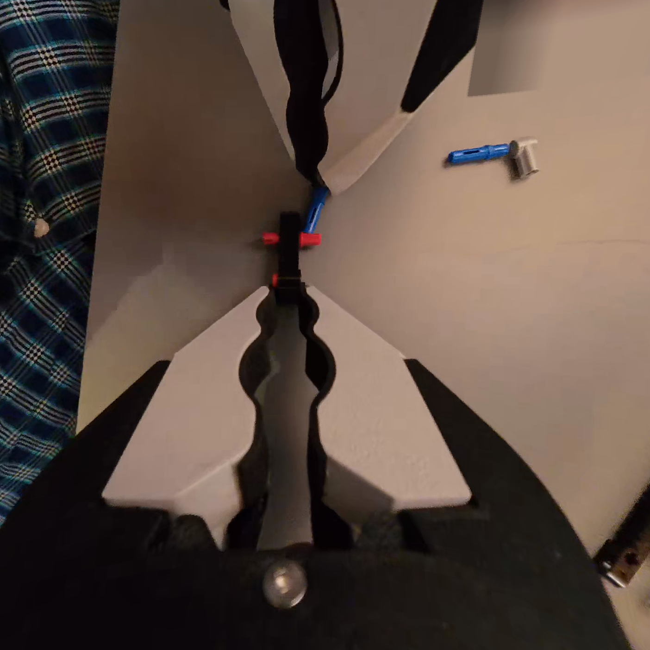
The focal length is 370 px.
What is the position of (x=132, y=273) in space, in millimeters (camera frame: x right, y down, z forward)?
(-82, -22, 148)

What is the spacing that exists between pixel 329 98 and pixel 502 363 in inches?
4.76

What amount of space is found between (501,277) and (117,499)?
159 millimetres

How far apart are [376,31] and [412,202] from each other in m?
0.086

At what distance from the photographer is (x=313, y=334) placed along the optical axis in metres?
0.105

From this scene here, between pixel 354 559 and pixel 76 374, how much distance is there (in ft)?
0.652

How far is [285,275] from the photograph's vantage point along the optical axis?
0.471 feet

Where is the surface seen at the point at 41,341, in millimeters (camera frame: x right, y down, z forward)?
(-146, 8, 176)

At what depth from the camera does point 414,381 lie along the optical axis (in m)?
0.091

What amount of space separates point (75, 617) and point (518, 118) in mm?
213

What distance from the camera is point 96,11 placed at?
178mm

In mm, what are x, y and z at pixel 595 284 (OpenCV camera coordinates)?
(111, -18, 169)

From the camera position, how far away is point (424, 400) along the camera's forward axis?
3.38 inches

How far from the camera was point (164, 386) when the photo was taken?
82 mm

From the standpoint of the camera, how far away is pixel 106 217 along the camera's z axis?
0.489 ft

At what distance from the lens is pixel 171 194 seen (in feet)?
0.501

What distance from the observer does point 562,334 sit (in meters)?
0.166

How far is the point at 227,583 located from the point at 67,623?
0.063 feet
